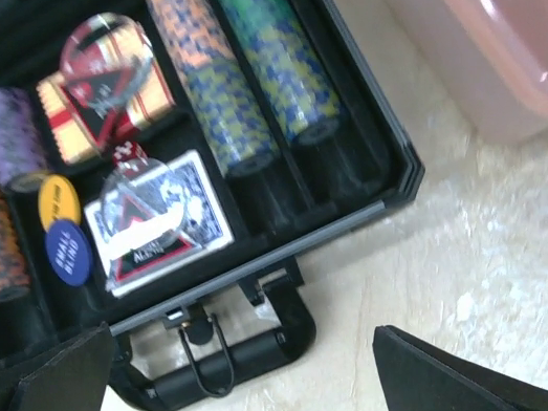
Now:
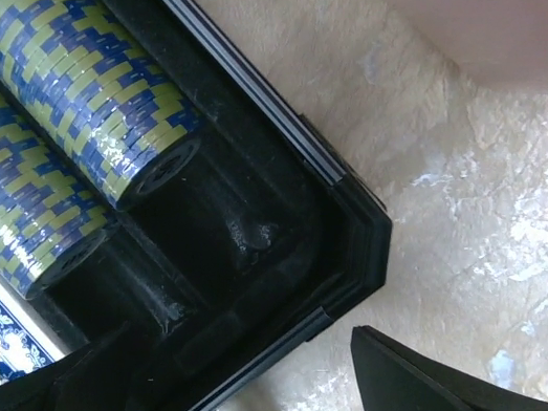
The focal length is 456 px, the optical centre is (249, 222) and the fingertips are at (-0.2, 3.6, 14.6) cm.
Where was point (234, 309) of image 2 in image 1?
[333, 202]
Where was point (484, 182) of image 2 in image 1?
[477, 194]
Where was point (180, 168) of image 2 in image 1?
[321, 138]
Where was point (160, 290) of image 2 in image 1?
[282, 204]
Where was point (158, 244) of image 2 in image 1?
[300, 169]
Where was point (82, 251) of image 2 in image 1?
[258, 160]
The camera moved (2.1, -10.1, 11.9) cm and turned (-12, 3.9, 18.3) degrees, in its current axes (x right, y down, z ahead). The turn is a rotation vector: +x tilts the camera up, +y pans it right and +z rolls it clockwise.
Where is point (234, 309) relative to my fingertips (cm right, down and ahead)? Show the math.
Same point in image 1: (333, 202)
Lens distortion: small
Without the rotation = (333, 202) rotated by (12, -3.9, -18.3) degrees = (278, 85)
Parallax in y = 85 - 309 = -224 px
Pixels from centre = 85 - 222 = -137 px
Depth = (focal length * move down - pixels from centre * move ahead) / parallax = (456 * (-10.1) - (-137) * 11.9) / (-224) = (-4605.6 - (-1630.3)) / (-224) = -2975.3 / (-224) = 13.3 cm
Right of the camera = (x - centre x) * depth / focal length = (234 - 249) * 13.3 / 456 = -0.4 cm
Down from the camera = (y - centre y) * depth / focal length = (309 - 222) * 13.3 / 456 = 2.5 cm
From the fingertips = (right, down, depth) - fingertips = (-0.4, 2.5, 13.3) - (-0.2, 3.6, 14.6) = (-0.2, -1.1, -1.3) cm
Is that point where the fingertips would close? maybe
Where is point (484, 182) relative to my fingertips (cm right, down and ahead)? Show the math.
Same point in image 1: (477, 194)
Lens distortion: small
Without the rotation = (477, 194) rotated by (12, -3.9, -18.3) degrees = (415, 31)
Parallax in y = 31 - 182 = -151 px
Pixels from centre = 31 - 222 = -191 px
Depth = (focal length * move down - pixels from centre * move ahead) / parallax = (456 * (-10.1) - (-191) * 11.9) / (-151) = (-4605.6 - (-2272.9)) / (-151) = -2332.7 / (-151) = 15.4 cm
Right of the camera = (x - centre x) * depth / focal length = (484 - 249) * 15.4 / 456 = 7.9 cm
Down from the camera = (y - centre y) * depth / focal length = (182 - 222) * 15.4 / 456 = -1.4 cm
From the fingertips = (right, down, depth) - fingertips = (7.9, -1.4, 15.4) - (-0.2, 3.6, 14.6) = (8.1, -5.0, 0.8) cm
Is that point where the fingertips would close? no
